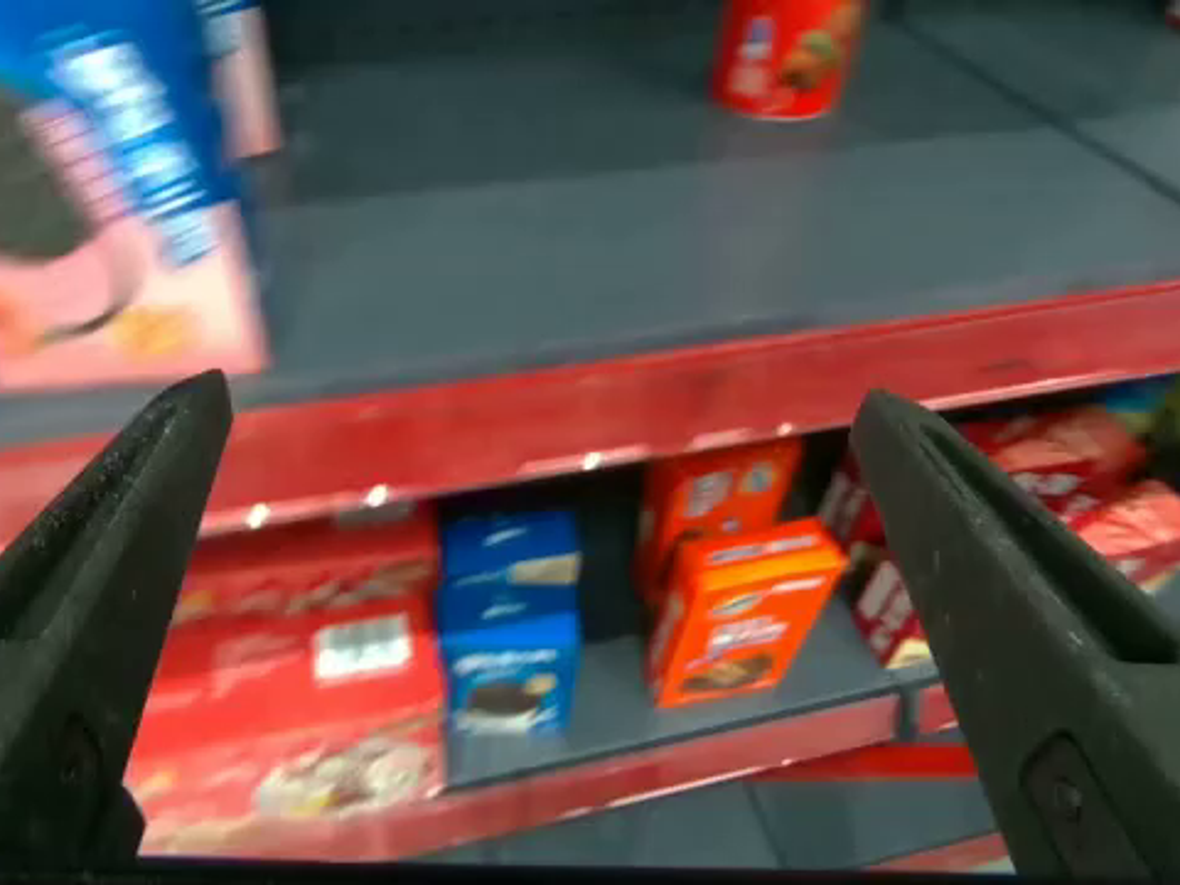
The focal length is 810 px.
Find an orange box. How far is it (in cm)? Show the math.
Location: (758, 576)
Opposite edges: (655, 629), (826, 596)
Apparent size = √((826 - 655)² + (629 - 596)²) = 174 px
Physical size ≈ 12.2 cm
Distance = focal length · physical size / apparent size = 810 · 12.2 / 174 = 56.8 cm
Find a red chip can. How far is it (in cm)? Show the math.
Location: (785, 50)
Opposite edges: (719, 60), (849, 60)
Apparent size = 849 - 719 = 130 px
Physical size ≈ 6.6 cm
Distance = focal length · physical size / apparent size = 810 · 6.6 / 130 = 41.1 cm
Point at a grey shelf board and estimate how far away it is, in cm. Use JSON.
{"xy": [529, 212], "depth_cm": 37.6}
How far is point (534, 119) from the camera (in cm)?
44.2
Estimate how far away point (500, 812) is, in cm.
62.2
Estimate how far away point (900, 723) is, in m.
0.683
